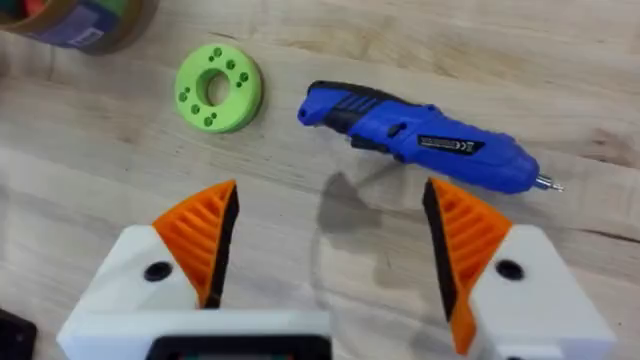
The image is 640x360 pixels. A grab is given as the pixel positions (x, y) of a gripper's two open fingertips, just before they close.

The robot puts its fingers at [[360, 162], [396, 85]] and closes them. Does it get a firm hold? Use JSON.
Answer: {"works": true}

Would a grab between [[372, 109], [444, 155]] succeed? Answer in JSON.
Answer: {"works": false, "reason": "too_narrow"}

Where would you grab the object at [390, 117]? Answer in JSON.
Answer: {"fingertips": [[393, 173], [420, 91]]}

